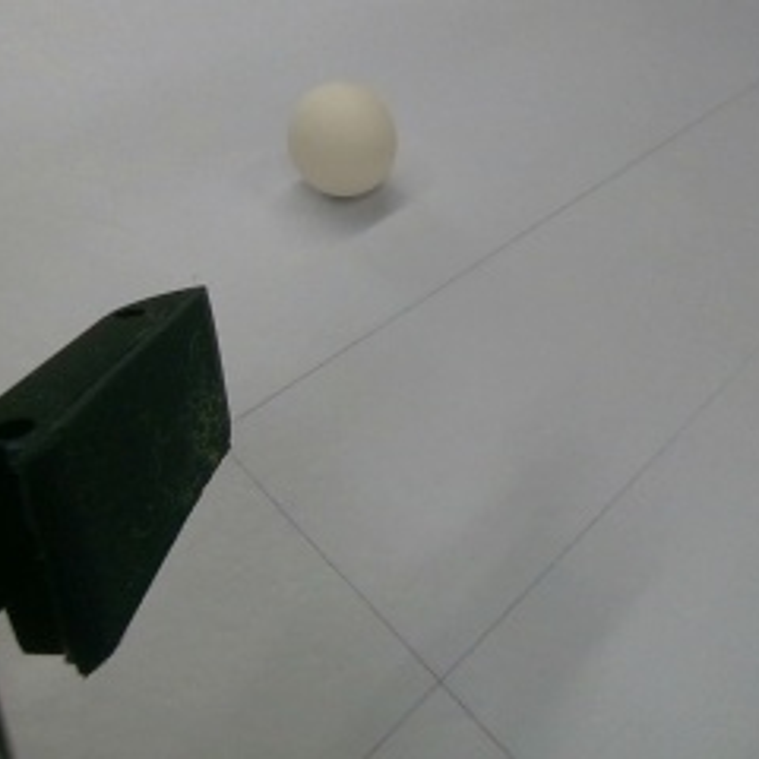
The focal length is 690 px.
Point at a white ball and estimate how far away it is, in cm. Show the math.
Pixel: (339, 137)
Edges: (343, 83), (343, 194)
Size in pixels = 194 − 83 = 111 px
Physical size ≈ 3.8 cm
Depth = focal length × physical size ÷ size in pixels = 690 × 3.8 ÷ 111 = 23.6 cm
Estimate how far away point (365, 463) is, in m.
0.189
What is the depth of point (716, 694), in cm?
15.9
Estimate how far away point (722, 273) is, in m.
0.253
